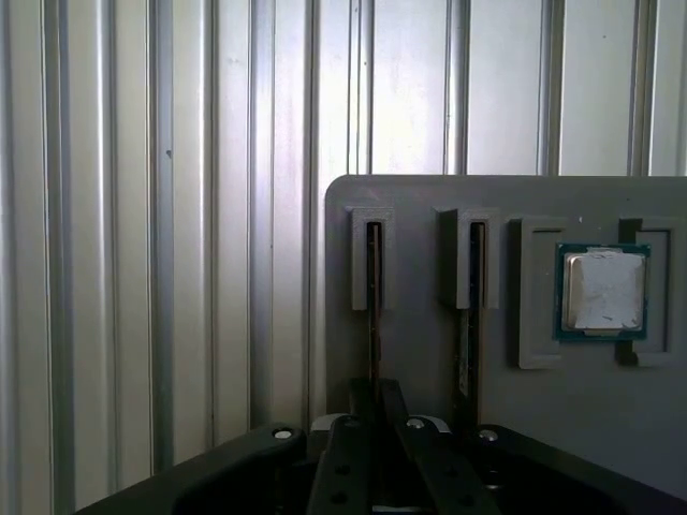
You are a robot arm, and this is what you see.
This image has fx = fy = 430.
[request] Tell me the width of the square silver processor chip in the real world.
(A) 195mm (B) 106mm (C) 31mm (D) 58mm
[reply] C
